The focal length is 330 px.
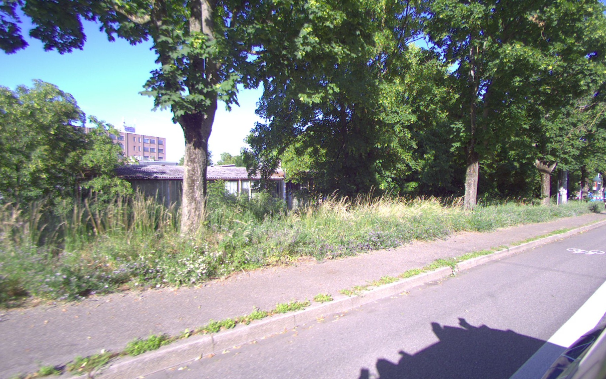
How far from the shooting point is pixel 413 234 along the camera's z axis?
29.7 ft

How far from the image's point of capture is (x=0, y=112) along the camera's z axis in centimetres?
1843

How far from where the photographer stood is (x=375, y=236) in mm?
7443

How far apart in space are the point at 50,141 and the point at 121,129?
13.3 ft

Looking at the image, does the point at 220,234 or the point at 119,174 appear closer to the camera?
the point at 220,234

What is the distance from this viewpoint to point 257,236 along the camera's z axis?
6.80 m

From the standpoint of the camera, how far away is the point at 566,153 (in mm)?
21203

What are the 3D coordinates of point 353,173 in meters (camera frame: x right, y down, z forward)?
(2.23, -0.69, 14.79)

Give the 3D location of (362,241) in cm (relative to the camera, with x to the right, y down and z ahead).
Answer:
(132, 110, 741)

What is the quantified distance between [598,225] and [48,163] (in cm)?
2946

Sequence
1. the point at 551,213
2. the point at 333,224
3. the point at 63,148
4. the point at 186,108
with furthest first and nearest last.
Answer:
the point at 63,148
the point at 551,213
the point at 333,224
the point at 186,108

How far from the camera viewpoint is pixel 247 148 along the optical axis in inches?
627

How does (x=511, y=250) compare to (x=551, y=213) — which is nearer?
(x=511, y=250)

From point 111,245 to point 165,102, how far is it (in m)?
2.16

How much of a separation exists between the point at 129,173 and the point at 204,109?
23.1 meters

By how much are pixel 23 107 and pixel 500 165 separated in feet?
112

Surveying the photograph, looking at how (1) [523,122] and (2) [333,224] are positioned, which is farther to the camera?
(1) [523,122]

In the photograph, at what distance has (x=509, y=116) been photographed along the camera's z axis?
12466 millimetres

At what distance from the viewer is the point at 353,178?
14.8 meters

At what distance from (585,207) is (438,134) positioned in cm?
1082

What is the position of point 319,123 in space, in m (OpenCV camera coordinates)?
(0.78, -3.02, 15.82)

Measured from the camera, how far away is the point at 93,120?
22.4m

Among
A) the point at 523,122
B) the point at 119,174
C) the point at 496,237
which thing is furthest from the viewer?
the point at 119,174
